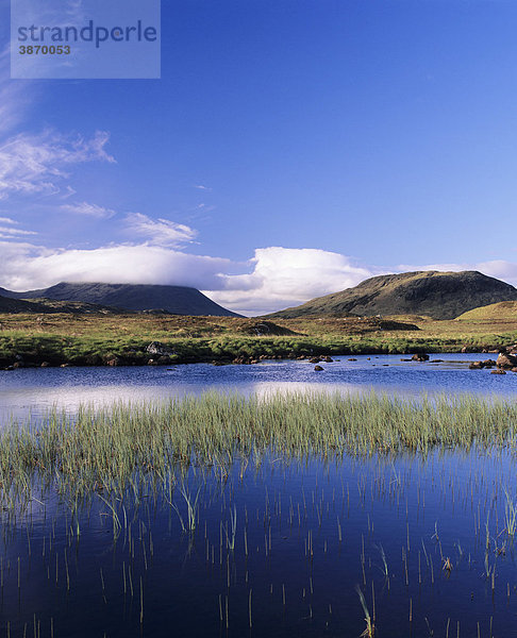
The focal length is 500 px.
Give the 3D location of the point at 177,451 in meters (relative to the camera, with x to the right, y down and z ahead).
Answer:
(-2.66, 4.33, 16.20)

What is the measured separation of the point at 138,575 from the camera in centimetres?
861

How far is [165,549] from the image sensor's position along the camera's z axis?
952cm

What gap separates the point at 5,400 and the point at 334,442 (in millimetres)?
21812

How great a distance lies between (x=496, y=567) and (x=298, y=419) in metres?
11.6

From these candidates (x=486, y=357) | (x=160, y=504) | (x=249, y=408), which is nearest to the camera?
(x=160, y=504)

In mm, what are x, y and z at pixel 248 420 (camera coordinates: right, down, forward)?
(-409, 4107, 20016)

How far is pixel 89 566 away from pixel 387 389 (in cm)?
2906

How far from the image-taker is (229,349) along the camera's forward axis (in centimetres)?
7194

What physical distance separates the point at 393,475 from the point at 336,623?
732 centimetres

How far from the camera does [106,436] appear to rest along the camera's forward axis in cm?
1661

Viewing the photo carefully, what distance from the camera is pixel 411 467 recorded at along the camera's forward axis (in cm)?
1487

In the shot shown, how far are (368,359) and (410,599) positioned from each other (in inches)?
2435

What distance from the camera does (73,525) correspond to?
10531mm

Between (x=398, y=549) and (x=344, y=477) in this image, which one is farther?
(x=344, y=477)

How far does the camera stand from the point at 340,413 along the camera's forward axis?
22.4 metres

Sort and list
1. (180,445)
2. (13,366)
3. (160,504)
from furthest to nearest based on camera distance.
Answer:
(13,366) > (180,445) > (160,504)

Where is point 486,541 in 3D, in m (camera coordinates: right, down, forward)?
(4.44, 4.33, 9.62)

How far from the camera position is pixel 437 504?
39.0ft

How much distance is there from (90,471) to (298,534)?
6.40m

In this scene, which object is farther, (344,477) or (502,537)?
(344,477)

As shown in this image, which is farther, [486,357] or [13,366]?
[486,357]

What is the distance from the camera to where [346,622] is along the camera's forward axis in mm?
7301
